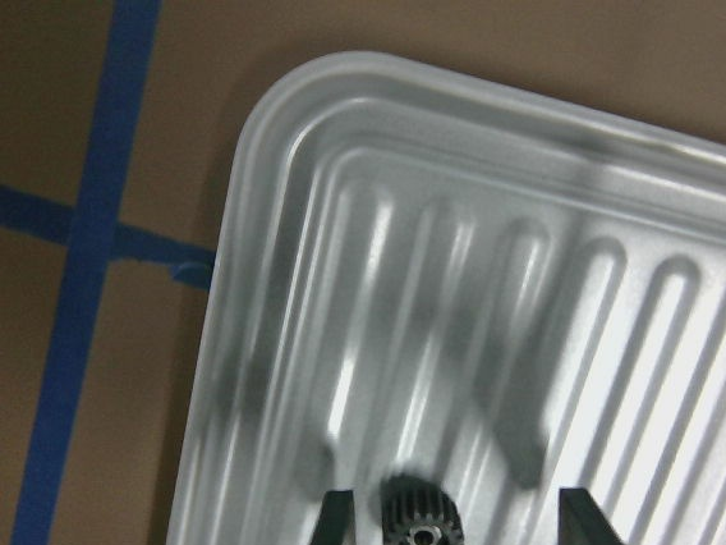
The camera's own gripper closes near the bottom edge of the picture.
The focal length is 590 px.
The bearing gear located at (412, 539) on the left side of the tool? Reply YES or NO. YES
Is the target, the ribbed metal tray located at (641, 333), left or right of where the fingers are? From what I can see, right.
